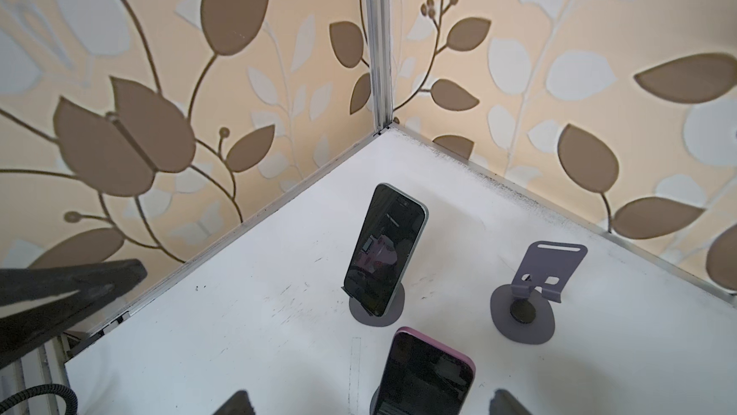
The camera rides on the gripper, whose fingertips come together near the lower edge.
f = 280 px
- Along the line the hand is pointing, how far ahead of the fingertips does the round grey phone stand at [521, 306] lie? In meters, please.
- Approximately 0.255 meters.
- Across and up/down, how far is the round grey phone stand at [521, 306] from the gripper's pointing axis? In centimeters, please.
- Shift 21.2 centimeters to the right and 16.6 centimeters down.
